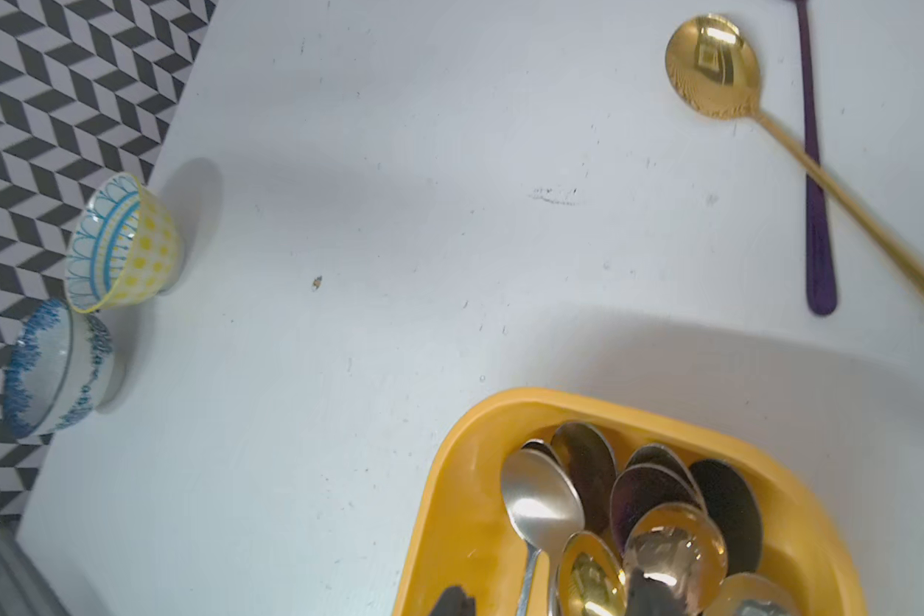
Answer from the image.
gripper advance to level with the spoons at x=538, y=506 = 96 mm
the storage box at x=468, y=469 offset from gripper (L/R) = 24 mm left
fingertips to the storage box at x=468, y=469 along approach axis = 110 mm
the spoons at x=538, y=506 lateral displacement = 7 mm right
